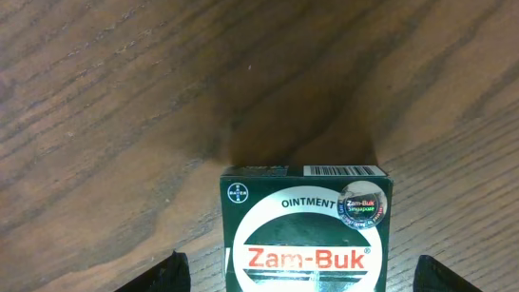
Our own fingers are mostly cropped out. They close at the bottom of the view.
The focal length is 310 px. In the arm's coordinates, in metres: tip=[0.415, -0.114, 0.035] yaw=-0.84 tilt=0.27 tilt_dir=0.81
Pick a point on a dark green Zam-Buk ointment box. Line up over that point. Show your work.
Dark green Zam-Buk ointment box: pixel (307, 213)
Where the gripper would land: (302, 252)
Gap right in the image ≈ 0.001 m
Gap up in the image ≈ 0.015 m
Image right, in the arm's axes = (cos(yaw), sin(yaw)) = (cos(-0.84), sin(-0.84)) = (0.667, -0.745)
Image up, in the arm's axes = (-sin(yaw), cos(yaw)) = (0.745, 0.667)
Move = gap right * image right + gap up * image up = 0.001 * (0.667, -0.745) + 0.015 * (0.745, 0.667) = (0.012, 0.009) m
Target = tip + move = (0.415, -0.114) + (0.012, 0.009) = (0.427, -0.105) m
Distance to move = sqrt(0.012^2 + 0.009^2) = 0.015 m
Lined up before moving (within 0.02 m)? 0.015 < 0.02, so yes
